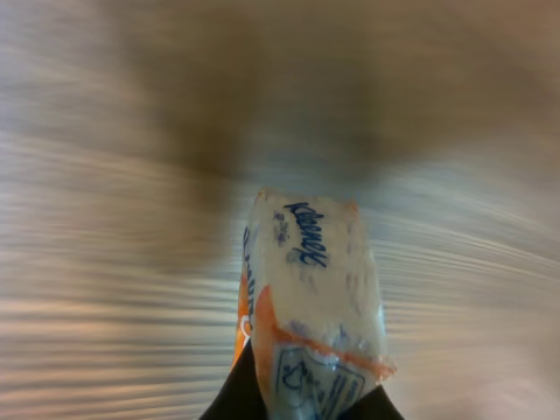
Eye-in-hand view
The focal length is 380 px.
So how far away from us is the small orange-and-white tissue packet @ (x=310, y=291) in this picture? approx. 6.9 cm
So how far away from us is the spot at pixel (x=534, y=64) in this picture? approx. 14.1 cm
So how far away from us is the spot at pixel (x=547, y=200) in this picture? approx. 19.6 cm
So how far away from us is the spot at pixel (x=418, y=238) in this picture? approx. 16.9 cm
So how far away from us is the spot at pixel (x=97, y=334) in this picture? approx. 12.8 cm
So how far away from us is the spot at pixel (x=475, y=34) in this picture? approx. 12.3 cm
